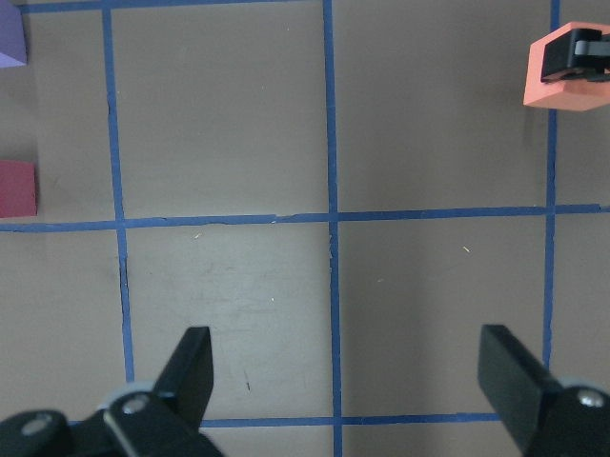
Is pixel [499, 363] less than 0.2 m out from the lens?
Yes
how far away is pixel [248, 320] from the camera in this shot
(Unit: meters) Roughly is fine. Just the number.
0.51
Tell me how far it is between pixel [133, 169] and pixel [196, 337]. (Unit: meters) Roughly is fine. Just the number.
0.41
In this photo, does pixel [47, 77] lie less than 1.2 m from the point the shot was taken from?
Yes
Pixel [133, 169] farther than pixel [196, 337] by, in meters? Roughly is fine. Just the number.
0.36
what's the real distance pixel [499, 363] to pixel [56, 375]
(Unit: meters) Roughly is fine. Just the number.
0.55
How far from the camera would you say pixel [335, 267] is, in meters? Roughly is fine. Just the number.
0.50
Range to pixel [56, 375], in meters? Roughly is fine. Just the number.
0.52
